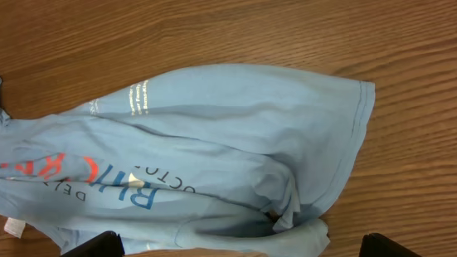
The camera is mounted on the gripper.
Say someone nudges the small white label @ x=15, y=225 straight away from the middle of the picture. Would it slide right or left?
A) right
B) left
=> B
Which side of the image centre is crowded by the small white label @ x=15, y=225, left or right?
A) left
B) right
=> A
